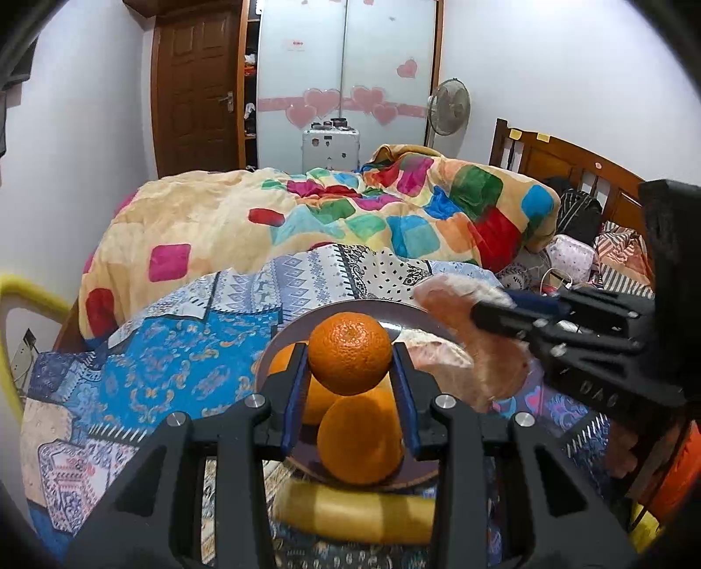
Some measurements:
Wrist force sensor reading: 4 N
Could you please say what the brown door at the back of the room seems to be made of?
Wood
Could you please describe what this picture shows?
A black gripper holds an orange fruit over a plate on a bed with patterned covers, with a second black gripper arm at the right and a wardrobe, a door and a fan in the background.
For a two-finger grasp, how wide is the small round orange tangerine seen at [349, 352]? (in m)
roughly 0.03 m
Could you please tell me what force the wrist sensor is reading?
4 N
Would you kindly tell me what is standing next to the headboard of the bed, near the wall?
A fan
